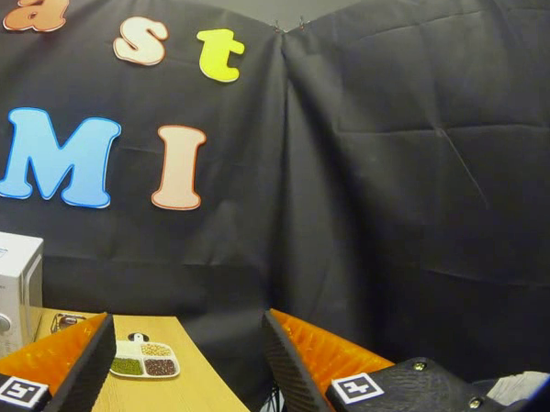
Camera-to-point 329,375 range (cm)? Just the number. 9.2
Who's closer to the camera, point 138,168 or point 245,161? point 138,168
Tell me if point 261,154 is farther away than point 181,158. yes
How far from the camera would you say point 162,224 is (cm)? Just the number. 83.7
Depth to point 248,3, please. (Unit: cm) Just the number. 113.7
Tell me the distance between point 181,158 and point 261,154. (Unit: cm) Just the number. 29.2
